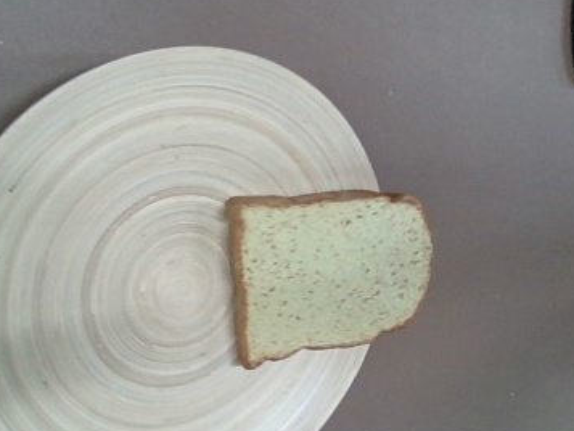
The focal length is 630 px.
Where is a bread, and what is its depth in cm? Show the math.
Position in the image: (332, 266)
Edges: (326, 193), (338, 345)
Apparent span = sqrt((338 - 326)^2 + (345 - 193)^2) = 152 px
Actual span ≈ 10.9 cm
Depth = focal length * actual span / apparent span = 630 * 10.9 / 152 = 45.2 cm
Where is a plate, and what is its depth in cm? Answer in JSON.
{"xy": [77, 301], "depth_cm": 36.0}
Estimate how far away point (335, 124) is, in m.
0.406
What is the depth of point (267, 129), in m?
0.392
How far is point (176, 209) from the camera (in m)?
0.385
